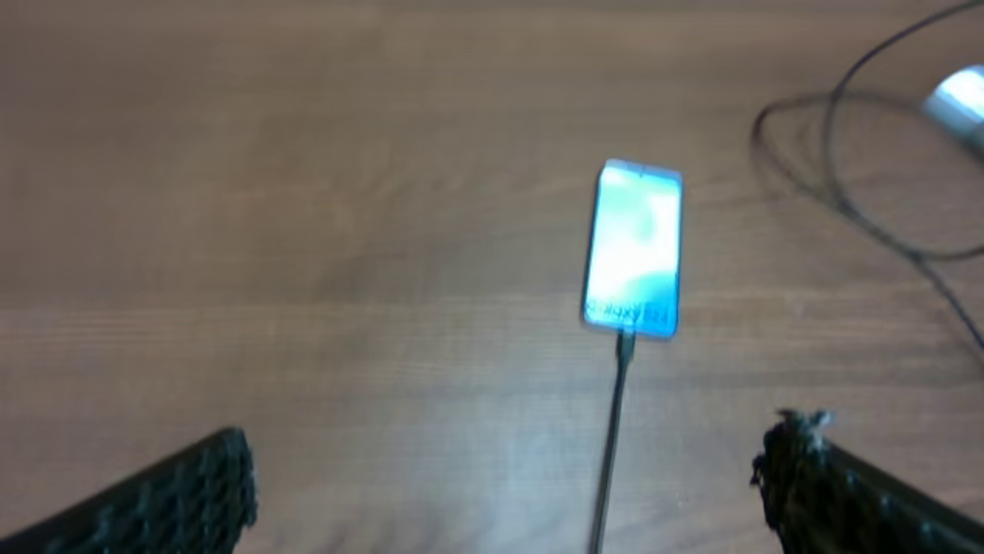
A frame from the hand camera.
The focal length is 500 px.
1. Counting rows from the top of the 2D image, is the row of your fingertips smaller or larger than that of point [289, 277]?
Larger.
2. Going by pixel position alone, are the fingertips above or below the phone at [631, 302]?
Below.
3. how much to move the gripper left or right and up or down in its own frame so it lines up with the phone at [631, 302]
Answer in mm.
Right 110 millimeters, then down 121 millimeters.
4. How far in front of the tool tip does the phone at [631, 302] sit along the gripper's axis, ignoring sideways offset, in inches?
11.0 inches.
